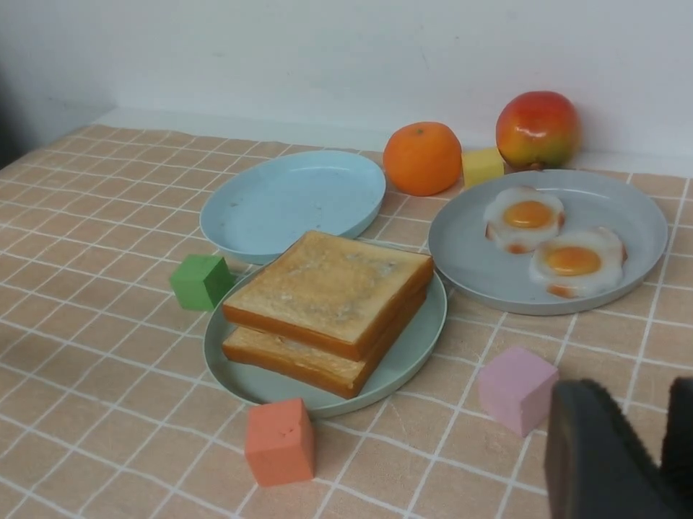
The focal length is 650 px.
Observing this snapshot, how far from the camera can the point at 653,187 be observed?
58.3cm

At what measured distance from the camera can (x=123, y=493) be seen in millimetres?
432

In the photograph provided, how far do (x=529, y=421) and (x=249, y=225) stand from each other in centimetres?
37.1

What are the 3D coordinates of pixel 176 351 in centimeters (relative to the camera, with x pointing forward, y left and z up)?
(53.9, 13.8, -7.5)

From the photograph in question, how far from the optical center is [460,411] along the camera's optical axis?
0.43m

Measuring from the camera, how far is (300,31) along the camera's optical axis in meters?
0.76

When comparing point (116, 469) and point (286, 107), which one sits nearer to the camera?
point (116, 469)

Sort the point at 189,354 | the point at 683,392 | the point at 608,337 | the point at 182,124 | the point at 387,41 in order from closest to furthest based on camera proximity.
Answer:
the point at 683,392 < the point at 608,337 < the point at 189,354 < the point at 387,41 < the point at 182,124

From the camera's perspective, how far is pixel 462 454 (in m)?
0.40

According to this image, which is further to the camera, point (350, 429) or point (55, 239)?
point (55, 239)

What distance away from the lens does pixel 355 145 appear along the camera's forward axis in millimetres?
774

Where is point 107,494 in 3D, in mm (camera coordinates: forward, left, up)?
(436, 157, -155)

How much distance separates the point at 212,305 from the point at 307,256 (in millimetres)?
102

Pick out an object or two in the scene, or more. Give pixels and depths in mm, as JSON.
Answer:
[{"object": "top slice", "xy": [327, 287], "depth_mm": 488}, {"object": "orange-red cube", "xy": [279, 440], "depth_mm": 396}, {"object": "grey-blue plate", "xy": [471, 270], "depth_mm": 536}, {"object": "pink cube", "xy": [515, 389], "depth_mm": 388}, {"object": "pale mint-green plate", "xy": [416, 337], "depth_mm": 485}]

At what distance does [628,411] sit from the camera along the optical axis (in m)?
0.40

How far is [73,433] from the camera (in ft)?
1.60

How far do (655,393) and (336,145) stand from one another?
0.48m

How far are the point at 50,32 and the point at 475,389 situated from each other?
34.92 inches
